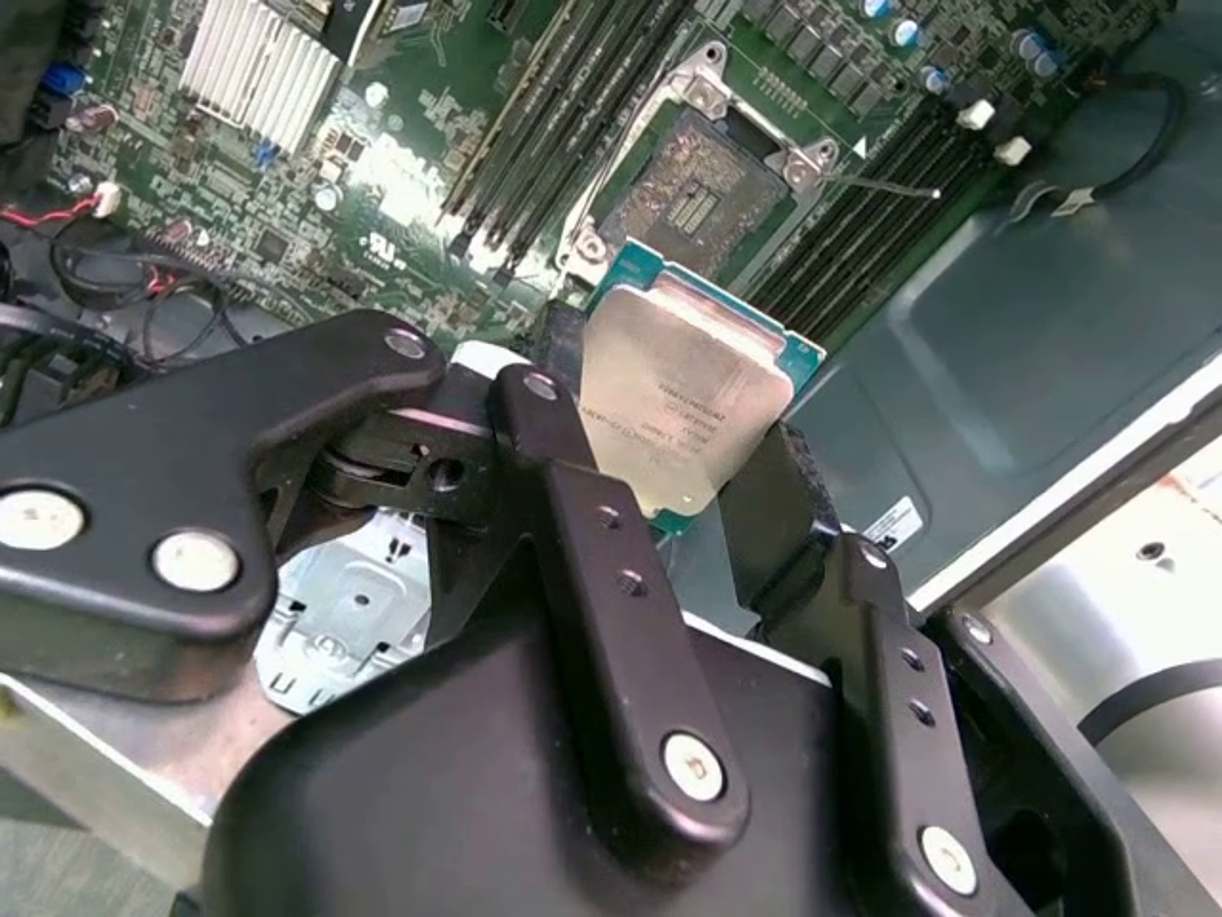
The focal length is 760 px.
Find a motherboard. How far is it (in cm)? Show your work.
Position in the image: (443, 163)
Opposite edges: (54, 173), (1011, 173)
Size in the image = 1011 - 54 = 957 px
Actual size ≈ 37.3 cm
Depth = focal length · actual size / size in the image = 760 · 37.3 / 957 = 29.6 cm
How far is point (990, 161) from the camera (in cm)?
28.4
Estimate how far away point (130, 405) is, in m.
0.071
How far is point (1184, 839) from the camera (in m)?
0.322
